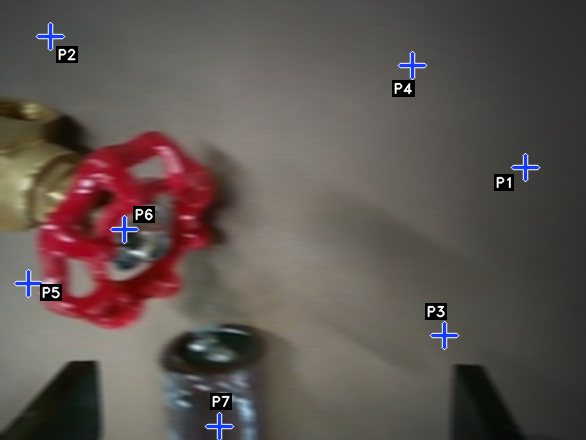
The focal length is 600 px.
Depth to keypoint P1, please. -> Approximately 14.9cm.
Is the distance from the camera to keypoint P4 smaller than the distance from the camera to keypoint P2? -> yes
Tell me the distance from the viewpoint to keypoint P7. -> The camera is 16.6cm from keypoint P7.
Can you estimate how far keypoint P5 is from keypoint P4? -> Straight line: 14.1cm.
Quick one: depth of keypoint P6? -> 14.1cm from the camera.
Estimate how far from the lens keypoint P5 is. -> It's about 20.1cm away.
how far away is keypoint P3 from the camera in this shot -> That's 16.8cm.
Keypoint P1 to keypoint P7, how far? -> That's roughly 10.6cm.
